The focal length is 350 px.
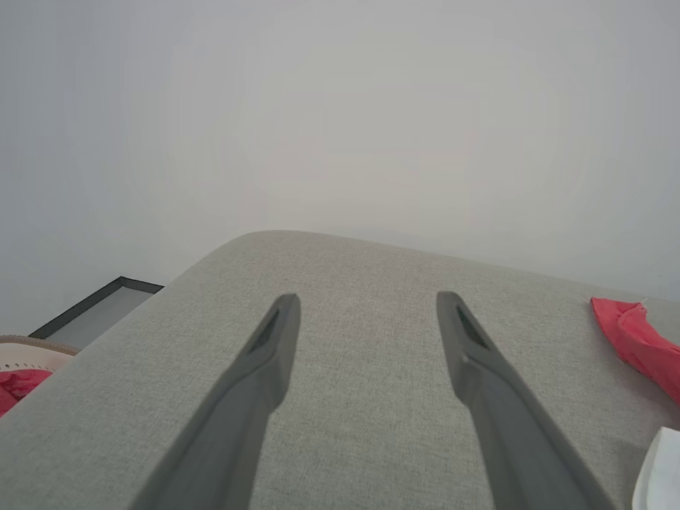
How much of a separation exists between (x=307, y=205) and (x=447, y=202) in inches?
10.95

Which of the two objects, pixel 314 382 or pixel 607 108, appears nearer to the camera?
pixel 314 382

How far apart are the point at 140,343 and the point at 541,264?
2.131 feet

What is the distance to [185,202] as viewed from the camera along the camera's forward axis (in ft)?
2.657

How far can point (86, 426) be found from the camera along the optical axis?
239 mm

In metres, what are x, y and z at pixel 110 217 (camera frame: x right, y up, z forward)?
(-0.556, 0.090, 0.891)

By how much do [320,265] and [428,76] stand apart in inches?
14.40

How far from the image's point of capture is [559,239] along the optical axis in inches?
23.79

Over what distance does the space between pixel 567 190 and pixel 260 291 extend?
53.5cm

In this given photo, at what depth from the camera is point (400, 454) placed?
0.212 meters

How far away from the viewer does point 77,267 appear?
34.85 inches

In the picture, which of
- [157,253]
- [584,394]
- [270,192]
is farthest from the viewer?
[157,253]

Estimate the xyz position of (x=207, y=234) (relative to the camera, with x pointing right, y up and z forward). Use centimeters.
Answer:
(-30.0, 4.7, 83.1)

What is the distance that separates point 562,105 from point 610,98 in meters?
0.070

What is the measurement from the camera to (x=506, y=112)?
54.5 cm

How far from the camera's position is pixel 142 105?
72.7 centimetres

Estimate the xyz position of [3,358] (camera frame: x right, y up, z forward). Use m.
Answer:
(-0.556, -0.172, 0.594)

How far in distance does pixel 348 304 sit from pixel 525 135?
43.7cm

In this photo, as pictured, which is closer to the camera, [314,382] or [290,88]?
[314,382]

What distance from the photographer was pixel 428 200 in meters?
0.645

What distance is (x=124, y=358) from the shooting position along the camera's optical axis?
0.296 metres

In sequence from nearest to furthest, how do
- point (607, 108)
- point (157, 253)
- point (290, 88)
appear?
point (607, 108), point (290, 88), point (157, 253)

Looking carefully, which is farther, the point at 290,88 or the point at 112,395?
the point at 290,88
